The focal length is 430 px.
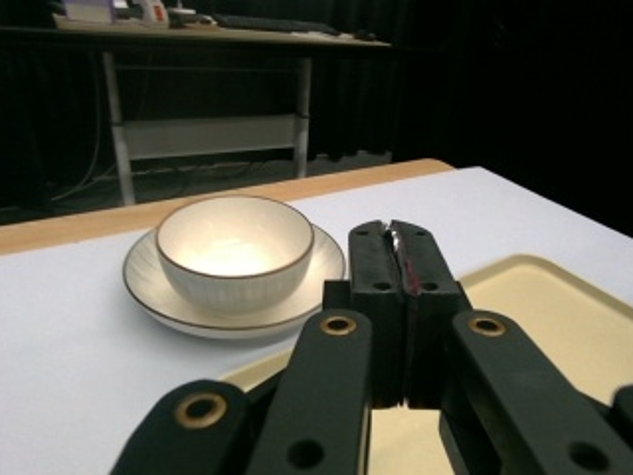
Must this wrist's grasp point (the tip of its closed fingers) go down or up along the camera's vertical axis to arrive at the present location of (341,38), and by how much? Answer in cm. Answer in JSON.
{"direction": "up", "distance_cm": 66.6}

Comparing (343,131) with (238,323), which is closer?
(238,323)

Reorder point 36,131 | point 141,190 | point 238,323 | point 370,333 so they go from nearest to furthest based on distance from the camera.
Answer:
point 370,333 < point 238,323 < point 36,131 < point 141,190

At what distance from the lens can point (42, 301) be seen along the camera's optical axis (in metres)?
0.353

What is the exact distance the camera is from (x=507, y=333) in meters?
0.068

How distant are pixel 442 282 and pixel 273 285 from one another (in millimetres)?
222

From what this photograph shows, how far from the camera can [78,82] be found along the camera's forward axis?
151.9 centimetres

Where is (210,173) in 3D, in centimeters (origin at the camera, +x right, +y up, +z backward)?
(-50.4, 30.9, -210.5)

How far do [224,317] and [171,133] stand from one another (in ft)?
5.282

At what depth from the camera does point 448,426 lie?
0.075m

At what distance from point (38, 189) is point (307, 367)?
1.770 metres

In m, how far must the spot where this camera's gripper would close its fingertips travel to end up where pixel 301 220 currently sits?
0.243

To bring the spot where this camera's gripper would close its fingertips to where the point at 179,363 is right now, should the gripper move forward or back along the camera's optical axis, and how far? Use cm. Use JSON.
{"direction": "forward", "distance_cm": 19.8}

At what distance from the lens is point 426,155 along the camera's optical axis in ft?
4.905

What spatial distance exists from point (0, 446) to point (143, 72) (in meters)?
1.642

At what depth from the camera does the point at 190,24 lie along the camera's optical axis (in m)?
1.305

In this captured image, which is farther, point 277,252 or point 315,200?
point 315,200

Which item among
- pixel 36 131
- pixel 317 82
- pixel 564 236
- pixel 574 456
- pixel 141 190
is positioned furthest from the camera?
pixel 317 82

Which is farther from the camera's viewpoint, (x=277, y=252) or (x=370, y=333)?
(x=277, y=252)

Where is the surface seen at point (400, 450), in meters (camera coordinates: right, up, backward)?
(0.052, -0.131, -0.261)

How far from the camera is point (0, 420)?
266 millimetres

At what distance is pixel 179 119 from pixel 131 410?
66.11 inches

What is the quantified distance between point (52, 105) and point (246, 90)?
71.3 centimetres

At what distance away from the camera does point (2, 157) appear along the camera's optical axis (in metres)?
1.457

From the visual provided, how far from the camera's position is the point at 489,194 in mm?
607

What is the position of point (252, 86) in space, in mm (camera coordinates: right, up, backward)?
(-271, 647, -1855)

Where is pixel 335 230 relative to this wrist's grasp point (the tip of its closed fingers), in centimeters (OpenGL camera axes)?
(0.5, 1.5, -37.0)
